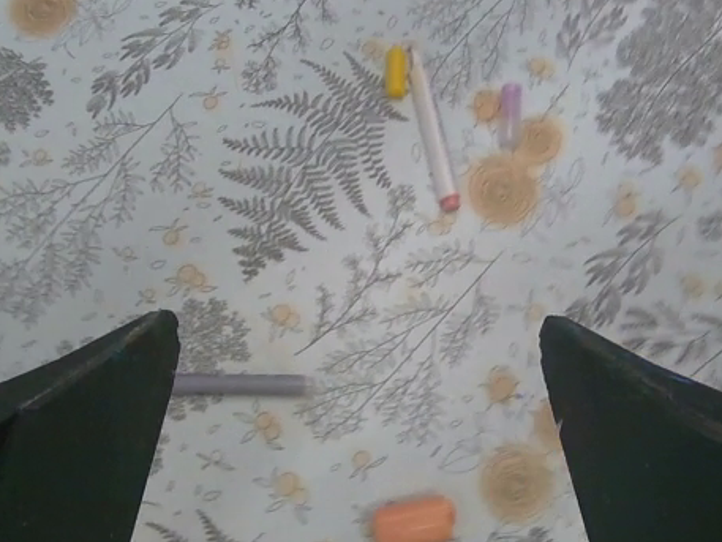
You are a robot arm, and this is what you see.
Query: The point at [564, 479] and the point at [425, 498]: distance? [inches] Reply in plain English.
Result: They're about 3 inches apart.
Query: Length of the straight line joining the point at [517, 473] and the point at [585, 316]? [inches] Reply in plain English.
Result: Looks like 4 inches.
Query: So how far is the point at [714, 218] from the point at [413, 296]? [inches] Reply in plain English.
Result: approx 8 inches
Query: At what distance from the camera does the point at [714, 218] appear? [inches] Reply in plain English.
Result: The point at [714, 218] sits about 15 inches away.
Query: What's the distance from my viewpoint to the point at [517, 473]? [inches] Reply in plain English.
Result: Its depth is about 14 inches.
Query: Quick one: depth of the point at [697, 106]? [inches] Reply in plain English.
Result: The point at [697, 106] sits about 16 inches away.
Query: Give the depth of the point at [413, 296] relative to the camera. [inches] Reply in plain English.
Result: I'd estimate 14 inches.
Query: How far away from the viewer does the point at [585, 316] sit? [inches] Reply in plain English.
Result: I'd estimate 14 inches.
